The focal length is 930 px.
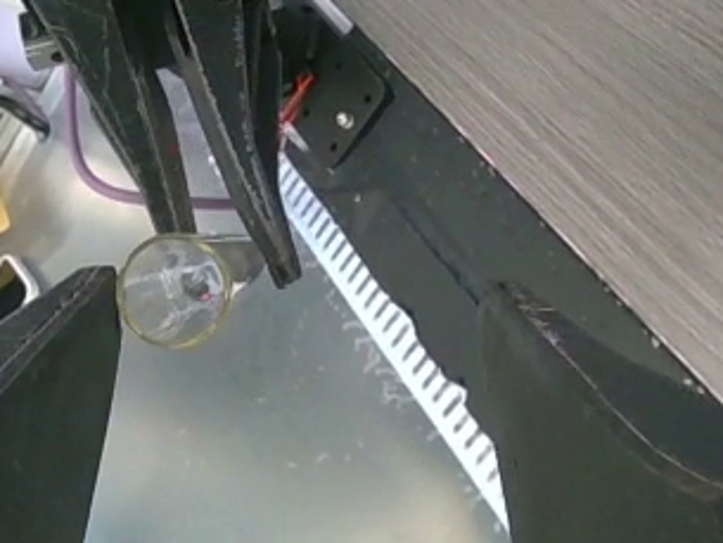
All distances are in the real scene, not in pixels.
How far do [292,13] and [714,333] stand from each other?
354 mm

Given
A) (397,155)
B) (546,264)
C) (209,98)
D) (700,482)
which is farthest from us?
(397,155)

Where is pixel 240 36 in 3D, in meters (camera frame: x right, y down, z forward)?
(-0.030, -0.058, 0.224)

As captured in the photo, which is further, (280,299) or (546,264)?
(280,299)

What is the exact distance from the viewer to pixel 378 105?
59.3 cm

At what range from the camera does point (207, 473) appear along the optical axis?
67.1cm

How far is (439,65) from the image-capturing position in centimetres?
56.9

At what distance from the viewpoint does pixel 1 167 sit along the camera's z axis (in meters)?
0.95

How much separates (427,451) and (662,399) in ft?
1.50

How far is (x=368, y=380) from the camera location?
1.899ft

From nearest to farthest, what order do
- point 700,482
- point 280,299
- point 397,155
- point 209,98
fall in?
point 700,482
point 209,98
point 397,155
point 280,299

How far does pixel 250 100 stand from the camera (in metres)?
0.23

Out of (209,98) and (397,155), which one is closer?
(209,98)

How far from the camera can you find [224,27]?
8.69 inches

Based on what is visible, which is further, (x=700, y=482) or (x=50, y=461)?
(x=50, y=461)

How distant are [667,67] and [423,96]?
0.16 m

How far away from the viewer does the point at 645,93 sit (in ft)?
1.56

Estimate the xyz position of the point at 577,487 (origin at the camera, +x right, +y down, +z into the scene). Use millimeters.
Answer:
(22, 22, 98)

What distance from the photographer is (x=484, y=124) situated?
1.779ft

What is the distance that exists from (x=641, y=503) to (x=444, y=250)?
18.58 inches

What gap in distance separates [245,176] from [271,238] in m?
0.02

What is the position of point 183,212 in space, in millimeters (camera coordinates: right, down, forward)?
(-46, -15, 237)

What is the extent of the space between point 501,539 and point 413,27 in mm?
309
